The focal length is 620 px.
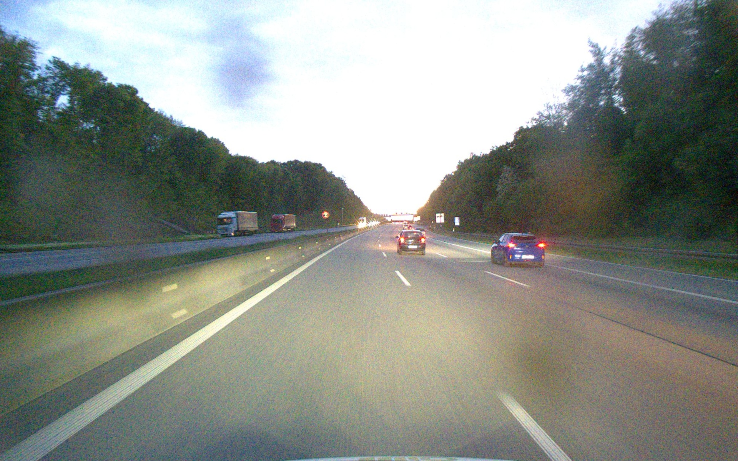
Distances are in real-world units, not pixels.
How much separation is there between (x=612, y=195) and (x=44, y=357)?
55006mm

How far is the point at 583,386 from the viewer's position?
20.4ft

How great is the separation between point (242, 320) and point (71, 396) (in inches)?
193

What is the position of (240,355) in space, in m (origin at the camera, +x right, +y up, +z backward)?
(-1.63, -1.49, -7.55)

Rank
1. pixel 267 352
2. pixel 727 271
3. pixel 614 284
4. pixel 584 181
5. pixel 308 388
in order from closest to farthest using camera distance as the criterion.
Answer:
pixel 308 388 < pixel 267 352 < pixel 614 284 < pixel 727 271 < pixel 584 181

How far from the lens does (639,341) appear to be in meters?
8.83

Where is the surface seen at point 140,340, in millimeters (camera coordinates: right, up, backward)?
(-3041, -1411, -8030)

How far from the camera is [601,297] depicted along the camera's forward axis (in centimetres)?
1495

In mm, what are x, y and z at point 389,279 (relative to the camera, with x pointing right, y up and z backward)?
(456, -1561, -19426)

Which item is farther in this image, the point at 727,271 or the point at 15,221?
the point at 15,221

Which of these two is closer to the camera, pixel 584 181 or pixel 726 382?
pixel 726 382

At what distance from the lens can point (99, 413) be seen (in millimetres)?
5071

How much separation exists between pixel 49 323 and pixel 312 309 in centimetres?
635

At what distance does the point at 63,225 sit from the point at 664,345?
83607mm

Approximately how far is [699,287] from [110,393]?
16.6 metres

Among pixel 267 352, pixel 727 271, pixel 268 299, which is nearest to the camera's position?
pixel 267 352

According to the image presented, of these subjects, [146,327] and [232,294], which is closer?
[146,327]

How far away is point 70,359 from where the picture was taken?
6197 millimetres

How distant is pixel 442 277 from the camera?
2057 centimetres

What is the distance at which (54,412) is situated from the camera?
516 centimetres

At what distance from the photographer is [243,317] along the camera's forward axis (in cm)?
1066

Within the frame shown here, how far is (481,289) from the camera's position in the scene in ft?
54.4

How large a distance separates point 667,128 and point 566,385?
2106 inches
